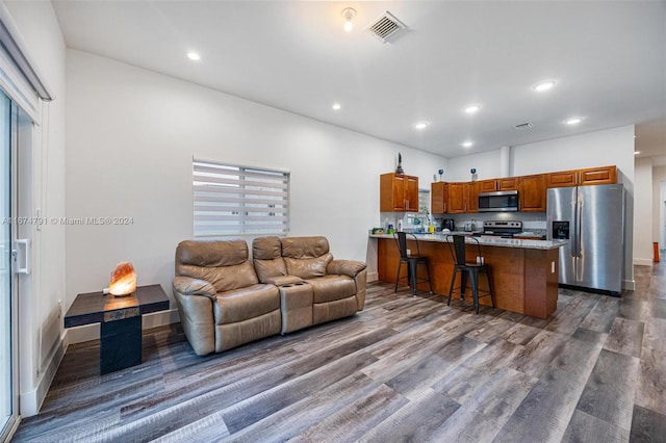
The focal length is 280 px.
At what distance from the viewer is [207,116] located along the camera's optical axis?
350cm

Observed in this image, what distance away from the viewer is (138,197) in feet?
10.0

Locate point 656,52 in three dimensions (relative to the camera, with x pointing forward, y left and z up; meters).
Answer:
(2.66, -3.11, 1.63)

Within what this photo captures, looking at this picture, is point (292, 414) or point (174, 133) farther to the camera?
point (174, 133)

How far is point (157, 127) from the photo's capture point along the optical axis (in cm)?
317

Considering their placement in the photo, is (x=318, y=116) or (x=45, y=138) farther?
(x=318, y=116)

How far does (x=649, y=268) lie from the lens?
6586 mm

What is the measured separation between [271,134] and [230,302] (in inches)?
99.2

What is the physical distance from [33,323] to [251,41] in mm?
2755

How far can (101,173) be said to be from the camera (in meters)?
2.85

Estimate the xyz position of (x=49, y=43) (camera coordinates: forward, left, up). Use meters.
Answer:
(2.12, 2.18, 1.37)

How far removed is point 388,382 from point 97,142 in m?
3.57

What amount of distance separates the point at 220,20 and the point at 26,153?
171 cm

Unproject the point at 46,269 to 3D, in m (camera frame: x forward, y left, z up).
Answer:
(2.10, 2.18, -0.37)

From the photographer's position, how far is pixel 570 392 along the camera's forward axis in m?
1.97

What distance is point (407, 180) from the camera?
223 inches

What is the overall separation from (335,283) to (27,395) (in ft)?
8.23

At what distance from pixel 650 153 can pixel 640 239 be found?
2.17 metres

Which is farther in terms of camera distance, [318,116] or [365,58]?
[318,116]

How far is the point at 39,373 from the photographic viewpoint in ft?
6.17

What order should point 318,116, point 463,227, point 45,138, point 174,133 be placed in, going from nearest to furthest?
point 45,138
point 174,133
point 318,116
point 463,227

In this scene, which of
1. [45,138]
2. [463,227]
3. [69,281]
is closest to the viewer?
[45,138]

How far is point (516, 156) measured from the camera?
241 inches
